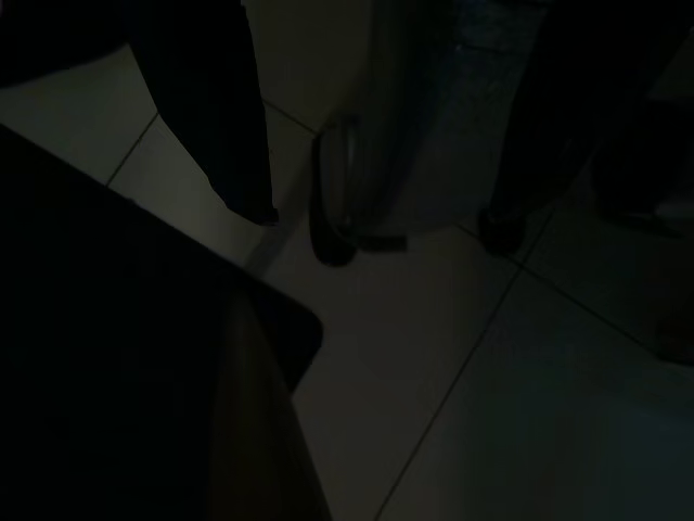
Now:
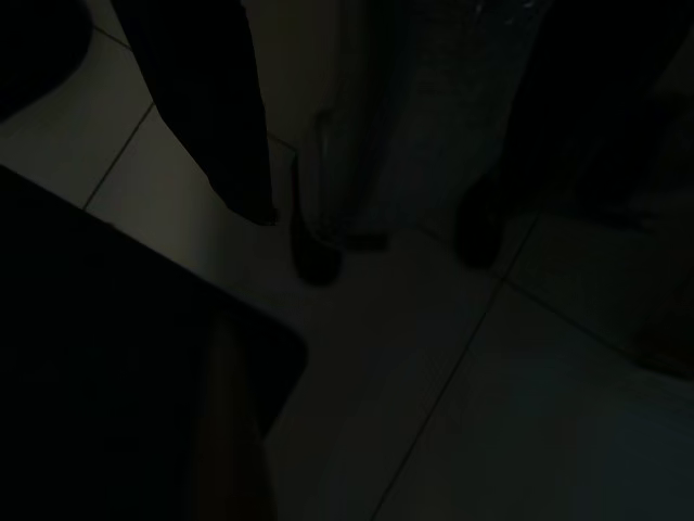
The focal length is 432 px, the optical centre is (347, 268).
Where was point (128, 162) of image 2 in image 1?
[151, 141]
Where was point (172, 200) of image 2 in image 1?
[193, 179]
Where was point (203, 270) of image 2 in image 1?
[221, 249]
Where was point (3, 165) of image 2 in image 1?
[30, 142]
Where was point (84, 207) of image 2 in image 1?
[106, 184]
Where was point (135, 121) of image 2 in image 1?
hidden
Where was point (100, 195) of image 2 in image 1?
[122, 173]
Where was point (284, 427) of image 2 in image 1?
[298, 410]
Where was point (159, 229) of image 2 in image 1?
[180, 208]
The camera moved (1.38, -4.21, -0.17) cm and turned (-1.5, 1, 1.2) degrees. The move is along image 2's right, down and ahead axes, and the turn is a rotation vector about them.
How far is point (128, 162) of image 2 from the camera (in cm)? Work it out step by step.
Same point in image 1: (151, 141)
Lens distortion: small
Without the rotation = (151, 141) rotated by (1.5, -1, -1.2) degrees = (137, 132)
Parallax in y = 132 - 162 = -30 px
Pixels from centre = 132 - 268 = -136 px
Depth = (focal length × move down - pixels from centre × move ahead) / parallax = (432 × (-4.21) - (-136) × (-0.17)) / (-30) = (-1818.72 - 23.12) / (-30) = -1841.84 / (-30) = 61.4 cm
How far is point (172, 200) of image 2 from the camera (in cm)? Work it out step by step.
Same point in image 1: (193, 179)
Lens distortion: small
Without the rotation = (193, 179) rotated by (1.5, -1, -1.2) degrees = (182, 170)
Parallax in y = 170 - 200 = -30 px
Pixels from centre = 170 - 268 = -98 px
Depth = (focal length × move down - pixels from centre × move ahead) / parallax = (432 × (-4.21) - (-98) × (-0.17)) / (-30) = (-1818.72 - 16.66) / (-30) = -1835.38 / (-30) = 61.2 cm
